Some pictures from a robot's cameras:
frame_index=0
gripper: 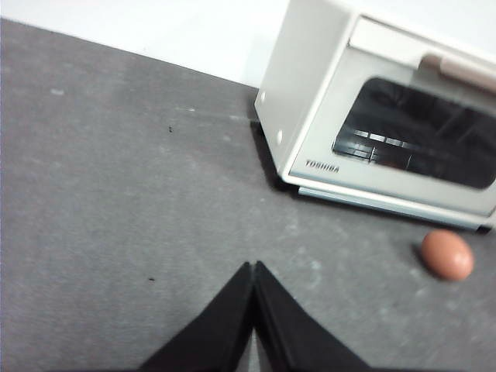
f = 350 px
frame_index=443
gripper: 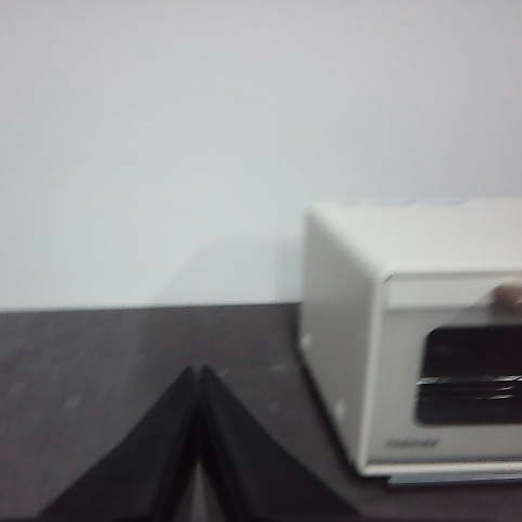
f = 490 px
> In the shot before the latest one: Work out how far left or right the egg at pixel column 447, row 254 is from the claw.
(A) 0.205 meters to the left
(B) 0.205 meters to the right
(B)
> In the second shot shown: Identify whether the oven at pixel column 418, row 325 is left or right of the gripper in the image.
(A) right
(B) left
(A)
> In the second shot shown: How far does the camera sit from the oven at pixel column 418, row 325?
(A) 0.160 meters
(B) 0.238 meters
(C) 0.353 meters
(C)
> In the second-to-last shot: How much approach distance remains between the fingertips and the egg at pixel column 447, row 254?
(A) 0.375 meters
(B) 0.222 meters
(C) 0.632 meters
(B)
